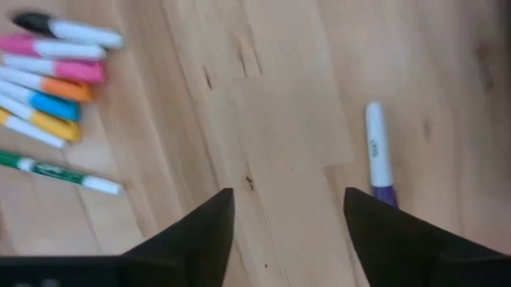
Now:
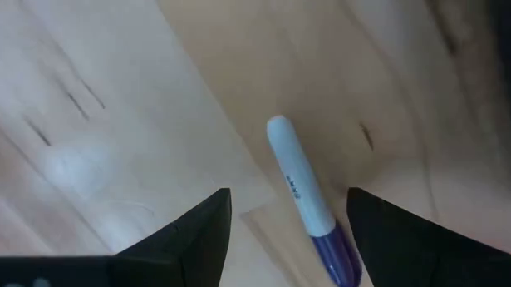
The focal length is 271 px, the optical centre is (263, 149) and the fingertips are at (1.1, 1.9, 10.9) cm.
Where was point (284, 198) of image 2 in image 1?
[360, 160]
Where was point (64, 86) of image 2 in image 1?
[240, 50]
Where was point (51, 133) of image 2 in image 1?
[216, 82]
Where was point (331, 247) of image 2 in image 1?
[386, 196]
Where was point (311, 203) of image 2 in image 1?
[382, 161]
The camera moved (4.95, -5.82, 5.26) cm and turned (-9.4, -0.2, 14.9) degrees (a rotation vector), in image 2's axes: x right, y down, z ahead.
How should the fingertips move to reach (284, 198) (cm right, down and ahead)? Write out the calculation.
Same point in image 1: (360, 160)
Lens distortion: small
Without the rotation = (360, 160) rotated by (9.4, 0.2, -14.9) degrees = (356, 90)
Parallax in y = 90 - 198 = -108 px
Pixels from centre = 90 - 149 = -59 px
Depth = (focal length * move down - pixels from centre * move ahead) / parallax = (271 * (-5.82) - (-59) * 5.26) / (-108) = (-1577.22 - (-310.34)) / (-108) = -1266.88 / (-108) = 11.7 cm
Right of the camera = (x - centre x) * depth / focal length = (284 - 263) * 11.7 / 271 = 0.9 cm
Down from the camera = (y - centre y) * depth / focal length = (198 - 149) * 11.7 / 271 = 2.1 cm
Offset = (right, down, depth) - fingertips = (0.9, 2.1, 11.7) - (1.1, 1.9, 10.9) = (-0.2, 0.2, 0.8) cm
If I closed now, would that point be between the fingertips? maybe
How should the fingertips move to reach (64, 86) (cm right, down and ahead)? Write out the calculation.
Same point in image 1: (240, 50)
Lens distortion: small
Without the rotation = (240, 50) rotated by (9.4, 0.2, -14.9) degrees = (207, 7)
Parallax in x = 207 - 64 = 143 px
Pixels from centre = 207 - 263 = -56 px
Depth = (focal length * move right - pixels from centre * move ahead) / parallax = (271 * 4.95 - (-56) * 5.26) / 143 = (1341.45 - (-294.56)) / 143 = 1636.01 / 143 = 11.4 cm
Right of the camera ≈ -8.5 cm
Down from the camera ≈ -2.7 cm
Offset = (right, down, depth) - fingertips = (-8.5, -2.7, 11.4) - (1.1, 1.9, 10.9) = (-9.6, -4.6, 0.5) cm
If I closed now, would that point be between the fingertips? no
